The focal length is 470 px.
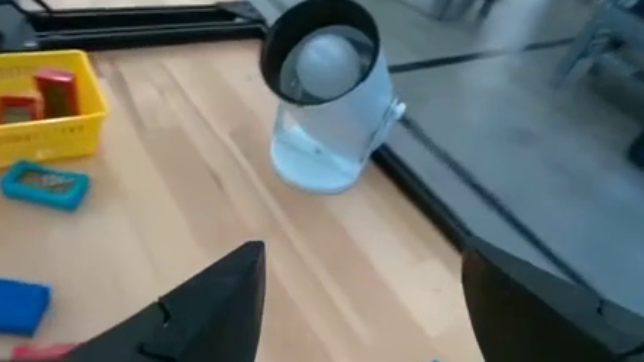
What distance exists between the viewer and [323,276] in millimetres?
434

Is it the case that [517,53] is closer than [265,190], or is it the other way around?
[265,190]

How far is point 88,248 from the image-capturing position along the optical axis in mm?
394

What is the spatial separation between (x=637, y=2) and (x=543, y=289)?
10.457ft

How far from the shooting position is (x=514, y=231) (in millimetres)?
1899

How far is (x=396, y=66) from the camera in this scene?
2.681 m

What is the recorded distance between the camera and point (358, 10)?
1.385 ft

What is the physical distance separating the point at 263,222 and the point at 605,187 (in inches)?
92.68

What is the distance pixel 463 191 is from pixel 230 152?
64.30 inches

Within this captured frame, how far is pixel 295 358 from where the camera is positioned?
371 millimetres

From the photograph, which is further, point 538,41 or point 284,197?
point 538,41

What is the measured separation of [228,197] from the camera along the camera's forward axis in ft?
1.561

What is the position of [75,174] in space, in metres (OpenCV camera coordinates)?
(-0.224, -0.006, 0.429)

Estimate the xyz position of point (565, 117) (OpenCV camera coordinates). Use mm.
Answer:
(1428, -372, 2753)

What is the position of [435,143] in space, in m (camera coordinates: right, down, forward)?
(0.532, -0.174, 2.215)

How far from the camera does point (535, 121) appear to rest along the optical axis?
2.627 metres

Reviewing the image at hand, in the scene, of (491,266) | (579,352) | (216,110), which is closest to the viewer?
(579,352)

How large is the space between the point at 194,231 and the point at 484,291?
37.3cm

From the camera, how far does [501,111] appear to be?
102.91 inches

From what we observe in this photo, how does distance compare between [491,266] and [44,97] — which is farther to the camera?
[44,97]

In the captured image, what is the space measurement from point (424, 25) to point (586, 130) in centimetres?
124.7

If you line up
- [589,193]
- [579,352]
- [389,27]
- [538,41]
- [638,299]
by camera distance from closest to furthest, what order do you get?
[579,352]
[638,299]
[589,193]
[389,27]
[538,41]

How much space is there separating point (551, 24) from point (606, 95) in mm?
1061
